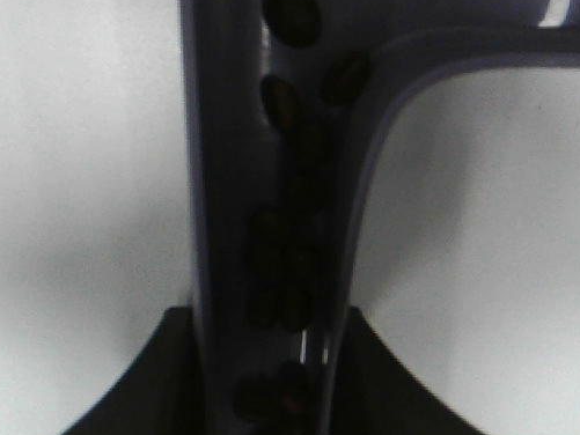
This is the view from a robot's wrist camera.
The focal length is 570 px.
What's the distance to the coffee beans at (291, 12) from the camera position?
4.2 inches.
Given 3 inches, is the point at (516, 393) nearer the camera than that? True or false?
False.
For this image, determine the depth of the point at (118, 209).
4.8 inches.
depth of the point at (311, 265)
4.8 inches.
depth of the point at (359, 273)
5.1 inches.
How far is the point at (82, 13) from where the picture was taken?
4.1 inches.
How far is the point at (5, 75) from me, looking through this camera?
4.3 inches.
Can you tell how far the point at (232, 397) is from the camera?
5.2 inches.
